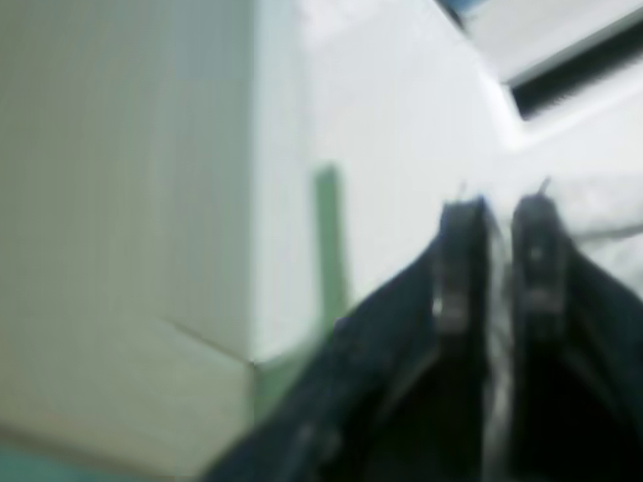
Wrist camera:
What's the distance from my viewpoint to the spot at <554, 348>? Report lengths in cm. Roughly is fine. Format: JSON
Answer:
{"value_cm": 8}
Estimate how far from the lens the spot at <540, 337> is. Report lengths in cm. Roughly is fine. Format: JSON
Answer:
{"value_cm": 8}
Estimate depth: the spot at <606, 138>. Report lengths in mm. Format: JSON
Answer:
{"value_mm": 409}
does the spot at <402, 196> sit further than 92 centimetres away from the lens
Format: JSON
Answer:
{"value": false}
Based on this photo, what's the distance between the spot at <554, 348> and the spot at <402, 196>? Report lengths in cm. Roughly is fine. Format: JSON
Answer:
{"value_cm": 43}
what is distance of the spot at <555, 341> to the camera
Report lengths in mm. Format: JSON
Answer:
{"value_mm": 82}
